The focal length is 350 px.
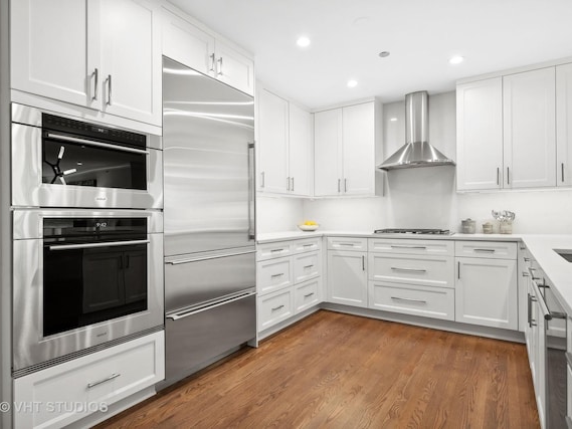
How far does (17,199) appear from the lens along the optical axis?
1.53 metres

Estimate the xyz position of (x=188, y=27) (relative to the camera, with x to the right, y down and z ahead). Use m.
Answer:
(-0.67, -1.27, 2.37)

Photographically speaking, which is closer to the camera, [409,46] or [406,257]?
[409,46]

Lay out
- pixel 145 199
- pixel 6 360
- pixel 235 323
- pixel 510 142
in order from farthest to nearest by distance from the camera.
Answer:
pixel 510 142 → pixel 235 323 → pixel 145 199 → pixel 6 360

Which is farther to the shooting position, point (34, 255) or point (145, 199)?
point (145, 199)

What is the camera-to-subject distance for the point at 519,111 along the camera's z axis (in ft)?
10.7

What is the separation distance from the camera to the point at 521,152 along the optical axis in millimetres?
3255

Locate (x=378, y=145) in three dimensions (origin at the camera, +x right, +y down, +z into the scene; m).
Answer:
(1.10, -0.83, 4.15)

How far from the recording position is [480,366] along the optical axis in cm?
258

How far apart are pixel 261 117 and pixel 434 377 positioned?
2.75 meters

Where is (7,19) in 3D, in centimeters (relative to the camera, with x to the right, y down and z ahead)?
(-122, -86, 153)

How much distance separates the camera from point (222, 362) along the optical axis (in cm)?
269

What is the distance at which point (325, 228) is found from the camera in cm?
478

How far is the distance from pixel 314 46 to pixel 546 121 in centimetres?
221

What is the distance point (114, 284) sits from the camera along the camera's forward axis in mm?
1915

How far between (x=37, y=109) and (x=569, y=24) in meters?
3.47

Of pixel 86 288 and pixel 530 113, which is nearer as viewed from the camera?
pixel 86 288

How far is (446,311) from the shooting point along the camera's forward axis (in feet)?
11.0

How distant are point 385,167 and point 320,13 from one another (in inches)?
78.9

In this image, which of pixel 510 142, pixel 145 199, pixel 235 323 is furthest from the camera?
pixel 510 142

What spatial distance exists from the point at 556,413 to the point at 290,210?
11.7 feet

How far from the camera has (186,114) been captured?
234cm

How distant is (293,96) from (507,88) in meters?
2.16
